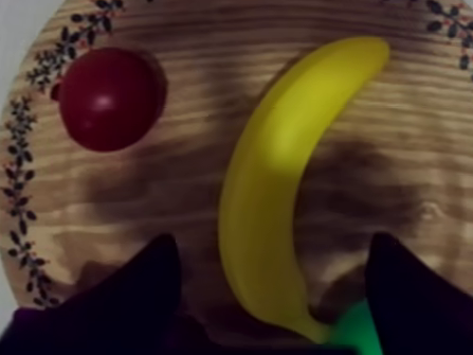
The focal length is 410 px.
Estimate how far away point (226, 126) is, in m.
0.195
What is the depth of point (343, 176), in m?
0.197
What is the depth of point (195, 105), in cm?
19.3
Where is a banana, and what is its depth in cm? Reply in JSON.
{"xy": [271, 183], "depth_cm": 16.2}
